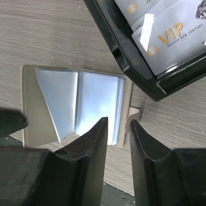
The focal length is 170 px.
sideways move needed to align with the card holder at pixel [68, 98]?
Left: 0.072 m.
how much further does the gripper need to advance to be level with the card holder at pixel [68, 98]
0.075 m.
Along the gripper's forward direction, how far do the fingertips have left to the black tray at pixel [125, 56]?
0.035 m.
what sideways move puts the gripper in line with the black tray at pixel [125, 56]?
Right: 0.006 m.
